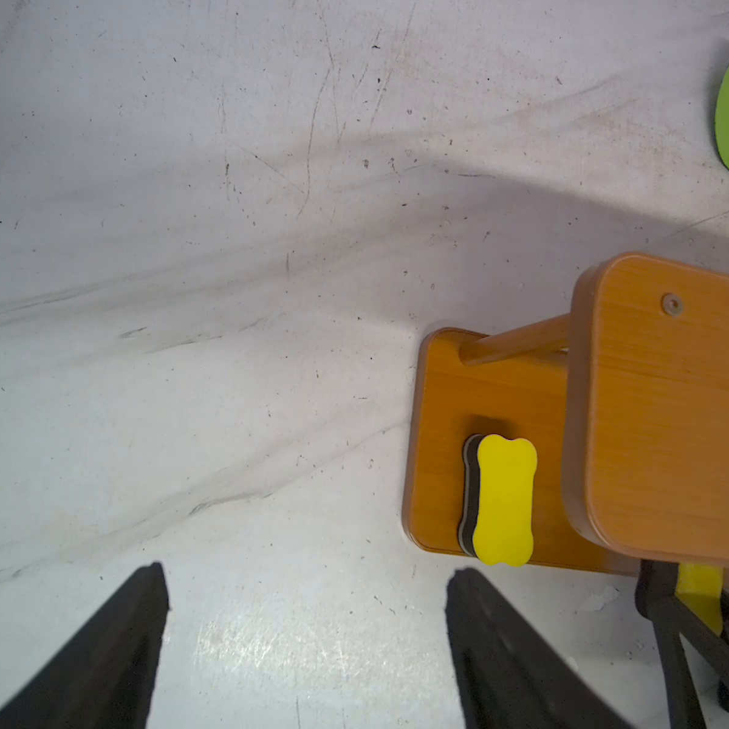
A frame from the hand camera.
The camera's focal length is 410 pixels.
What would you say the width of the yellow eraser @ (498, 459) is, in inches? From the image, the width of the yellow eraser @ (498, 459) is estimated at 1.6 inches.
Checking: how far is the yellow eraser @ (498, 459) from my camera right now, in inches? Along the camera's viewing axis, the yellow eraser @ (498, 459) is 9.9 inches out.
